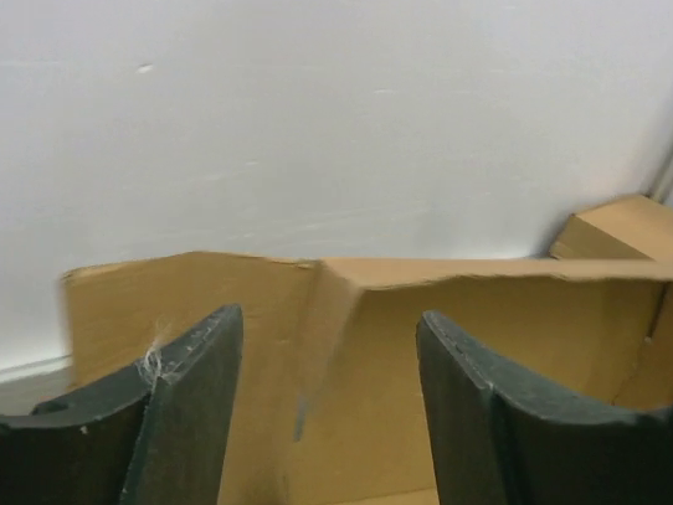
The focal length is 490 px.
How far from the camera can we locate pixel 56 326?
402 millimetres

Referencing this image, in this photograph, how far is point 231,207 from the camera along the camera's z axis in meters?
0.418

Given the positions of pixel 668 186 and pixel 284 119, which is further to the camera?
pixel 668 186

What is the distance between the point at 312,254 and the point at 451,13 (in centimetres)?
25.2

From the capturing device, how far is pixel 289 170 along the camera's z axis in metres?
0.425

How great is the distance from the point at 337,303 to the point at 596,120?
510 mm

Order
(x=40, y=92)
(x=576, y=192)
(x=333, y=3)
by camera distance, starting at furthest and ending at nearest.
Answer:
1. (x=576, y=192)
2. (x=333, y=3)
3. (x=40, y=92)

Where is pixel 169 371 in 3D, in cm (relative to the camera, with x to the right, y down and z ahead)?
(-3.2, 2.3, 9.3)

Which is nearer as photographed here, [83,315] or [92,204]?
[83,315]

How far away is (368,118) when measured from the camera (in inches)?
17.02

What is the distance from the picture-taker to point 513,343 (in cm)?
30.8

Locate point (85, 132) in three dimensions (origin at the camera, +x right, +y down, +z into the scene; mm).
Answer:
(-172, -82, 330)

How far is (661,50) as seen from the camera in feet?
1.860

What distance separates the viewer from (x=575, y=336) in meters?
0.325

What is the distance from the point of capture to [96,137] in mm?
335

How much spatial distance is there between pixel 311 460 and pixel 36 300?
255 mm

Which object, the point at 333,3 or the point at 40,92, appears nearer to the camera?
the point at 40,92

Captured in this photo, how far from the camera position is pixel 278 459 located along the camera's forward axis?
298 mm

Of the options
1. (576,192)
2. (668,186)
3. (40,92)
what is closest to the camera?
(40,92)

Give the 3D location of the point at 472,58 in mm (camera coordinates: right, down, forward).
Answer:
(125, -178, 449)

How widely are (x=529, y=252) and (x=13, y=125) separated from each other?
24.10 inches

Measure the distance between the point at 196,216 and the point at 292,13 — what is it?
17.5 centimetres

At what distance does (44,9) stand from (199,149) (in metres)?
0.130
